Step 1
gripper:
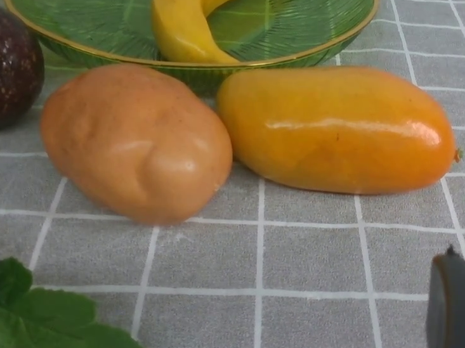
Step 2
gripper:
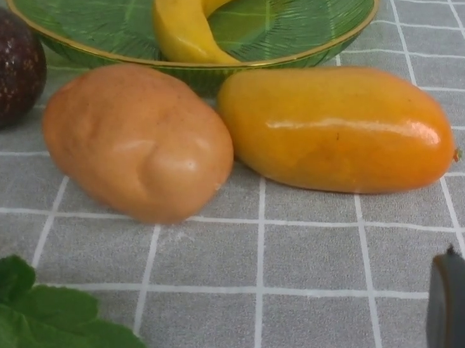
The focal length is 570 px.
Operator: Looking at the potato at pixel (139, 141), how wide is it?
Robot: 3.3 inches
